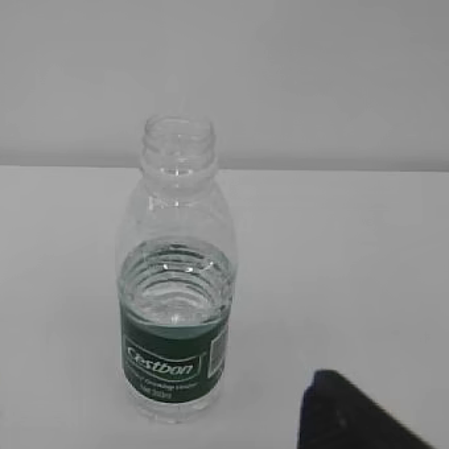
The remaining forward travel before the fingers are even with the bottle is 17.3 centimetres.
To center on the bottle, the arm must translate right.
